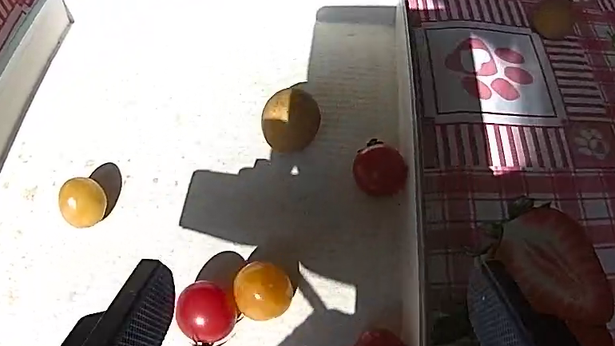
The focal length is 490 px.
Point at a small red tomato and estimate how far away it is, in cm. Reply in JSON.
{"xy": [379, 169], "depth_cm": 19.6}
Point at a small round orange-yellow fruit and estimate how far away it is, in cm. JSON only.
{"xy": [264, 291], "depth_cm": 16.5}
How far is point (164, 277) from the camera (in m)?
0.109
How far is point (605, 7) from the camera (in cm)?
27.9
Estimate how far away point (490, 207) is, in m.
0.201
